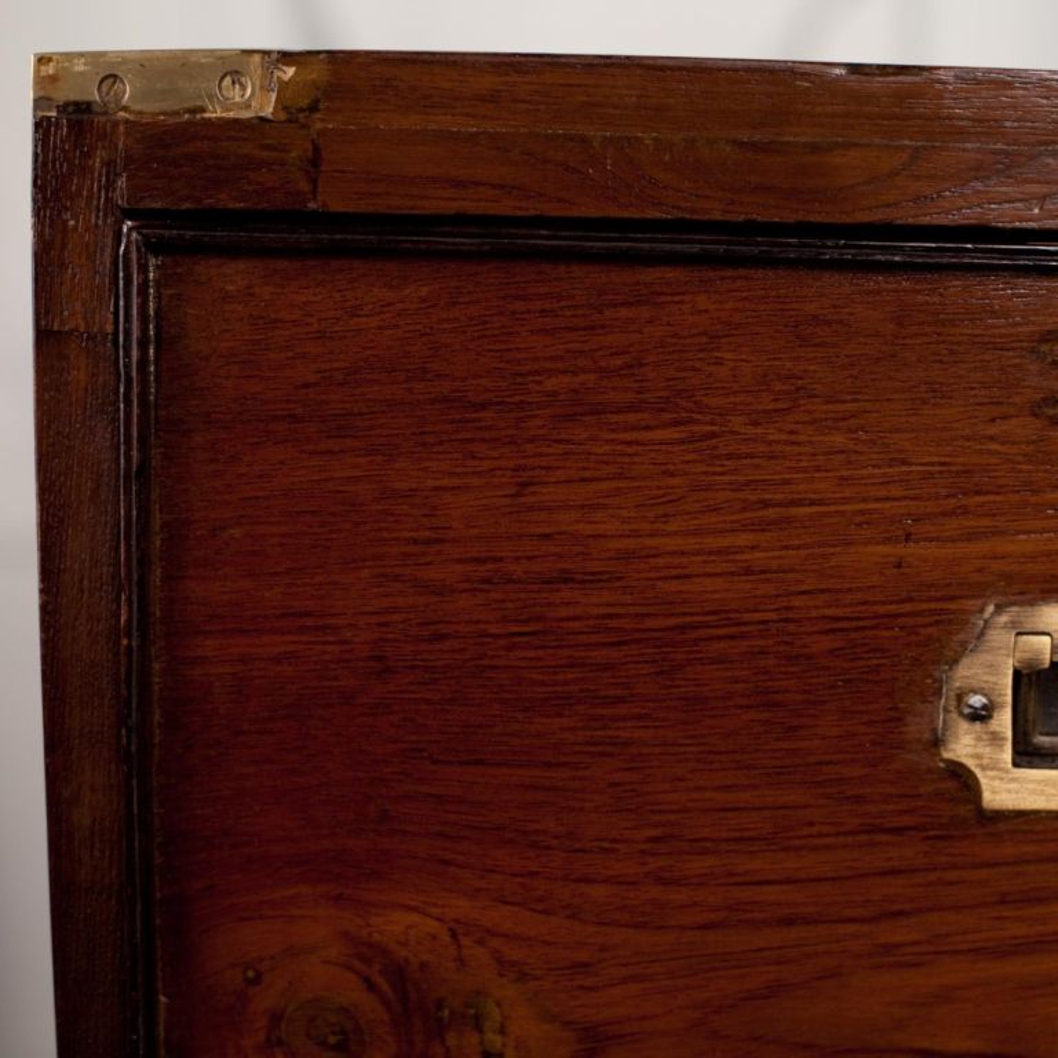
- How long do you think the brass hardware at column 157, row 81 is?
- 5.7cm
